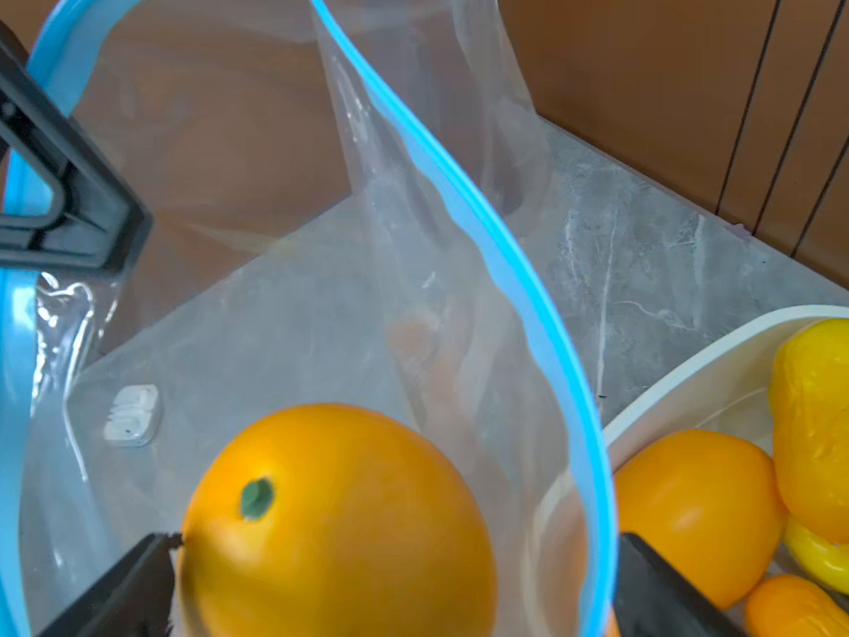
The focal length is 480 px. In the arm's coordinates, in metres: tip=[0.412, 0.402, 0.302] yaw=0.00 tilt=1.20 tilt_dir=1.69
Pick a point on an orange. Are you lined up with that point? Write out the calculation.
Orange: pixel (336, 565)
Going straight down, the gripper lands at: (394, 559)
Gap right in the picture ~ -0.007 m
Gap up in the picture ~ -0.003 m
Picture right, in the arm's axes = (cos(yaw), sin(yaw)) = (cos(0.00), sin(0.00)) = (1.000, 0.000)
Picture up, in the arm's axes = (-sin(yaw), cos(yaw)) = (0.000, 1.000)
Move = gap right * picture right + gap up * picture up = -0.007 * (1.000, 0.000) + (-0.003) * (0.000, 1.000) = (-0.007, -0.003) m
New position = tip + move = (0.412, 0.402) + (-0.007, -0.003) = (0.405, 0.399) m
Length of the move = sqrt((-0.007)**2 + (-0.003)**2) = 0.008 m
Lined up (within 0.02 m)? 0.008 < 0.02, so yes
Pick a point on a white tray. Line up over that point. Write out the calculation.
White tray: pixel (760, 341)
Going straight down, the gripper lands at: (394, 559)
Gap right in the picture ~ 0.183 m
Gap up in the picture ~ 0.153 m
Picture right, in the arm's axes = (cos(yaw), sin(yaw)) = (cos(0.00), sin(0.00)) = (1.000, 0.000)
Picture up, in the arm's axes = (-sin(yaw), cos(yaw)) = (0.000, 1.000)
Move = gap right * picture right + gap up * picture up = 0.183 * (1.000, 0.000) + 0.153 * (0.000, 1.000) = (0.183, 0.153) m
New position = tip + move = (0.412, 0.402) + (0.183, 0.153) = (0.595, 0.555) m
Length of the move = sqrt(0.183**2 + 0.153**2) = 0.239 m
Lined up already (within 0.02 m)? 0.239 >= 0.02, so no
